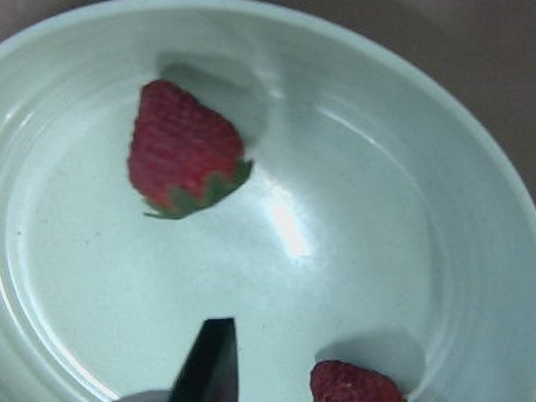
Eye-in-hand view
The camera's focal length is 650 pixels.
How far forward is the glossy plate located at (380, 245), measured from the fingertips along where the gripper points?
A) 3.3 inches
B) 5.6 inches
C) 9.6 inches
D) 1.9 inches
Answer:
D
